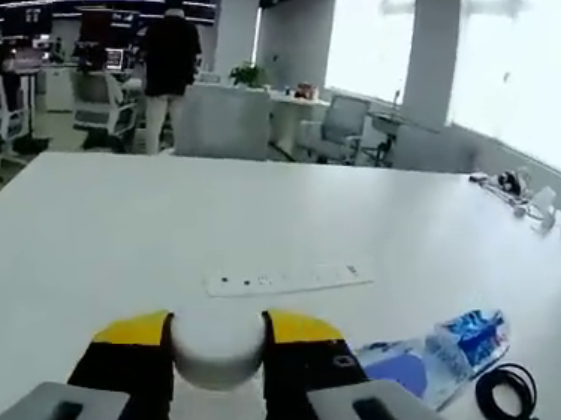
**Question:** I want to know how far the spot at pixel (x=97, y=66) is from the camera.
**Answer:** 202.6 cm.

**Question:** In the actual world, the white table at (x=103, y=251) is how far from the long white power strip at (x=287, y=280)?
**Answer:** 29.4 cm.

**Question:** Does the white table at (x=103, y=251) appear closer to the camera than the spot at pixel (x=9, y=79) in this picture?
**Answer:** Yes.

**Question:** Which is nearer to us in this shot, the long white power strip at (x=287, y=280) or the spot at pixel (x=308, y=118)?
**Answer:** The long white power strip at (x=287, y=280).

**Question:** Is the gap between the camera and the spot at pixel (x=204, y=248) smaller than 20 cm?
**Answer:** No.

